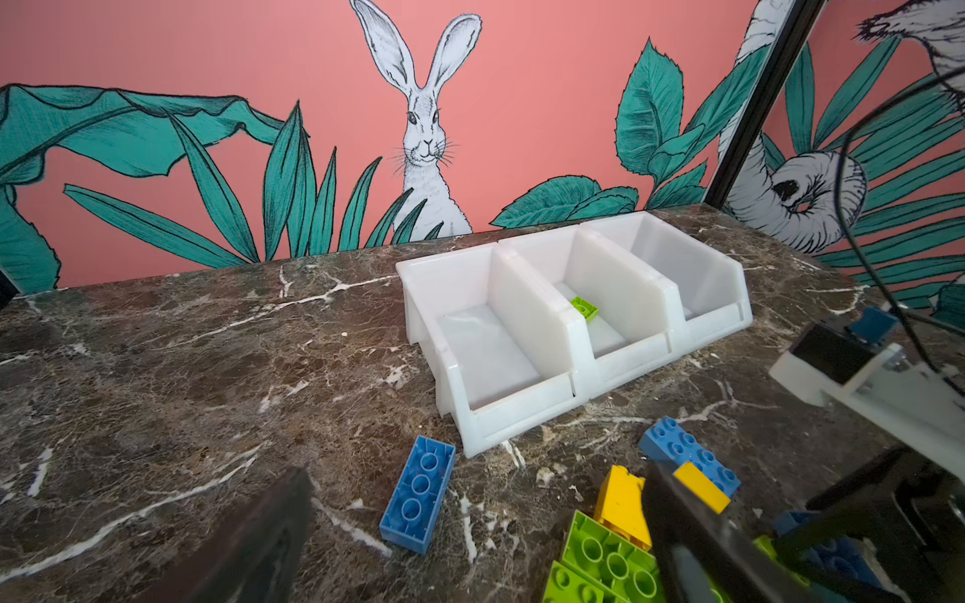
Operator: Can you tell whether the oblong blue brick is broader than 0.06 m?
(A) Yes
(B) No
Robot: (B) No
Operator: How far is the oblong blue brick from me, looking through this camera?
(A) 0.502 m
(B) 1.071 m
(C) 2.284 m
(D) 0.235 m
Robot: (D) 0.235 m
